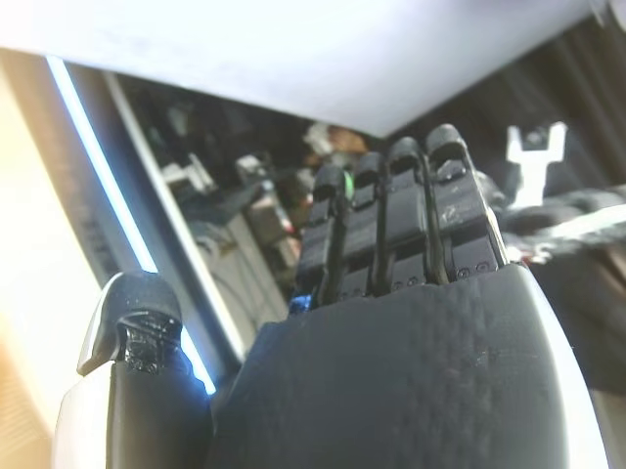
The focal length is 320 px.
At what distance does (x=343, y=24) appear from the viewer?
0.34 meters

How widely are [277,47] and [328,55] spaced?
0.08 m

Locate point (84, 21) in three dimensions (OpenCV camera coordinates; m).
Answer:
(-0.160, -0.145, 0.200)

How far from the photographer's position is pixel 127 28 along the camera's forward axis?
0.22 meters

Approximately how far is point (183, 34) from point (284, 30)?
0.10 metres

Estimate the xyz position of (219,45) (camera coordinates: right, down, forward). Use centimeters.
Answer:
(-10.0, -17.7, 27.9)

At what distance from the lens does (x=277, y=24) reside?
29.0 centimetres

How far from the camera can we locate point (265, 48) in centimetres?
31.2

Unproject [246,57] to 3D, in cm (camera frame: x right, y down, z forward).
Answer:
(-8.5, -18.5, 31.0)

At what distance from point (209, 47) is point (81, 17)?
0.320 feet

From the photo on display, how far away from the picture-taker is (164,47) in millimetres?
252

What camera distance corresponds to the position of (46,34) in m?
0.19

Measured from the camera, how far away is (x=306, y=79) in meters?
0.40

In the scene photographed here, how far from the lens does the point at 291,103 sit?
436 mm

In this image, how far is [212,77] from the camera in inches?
12.30
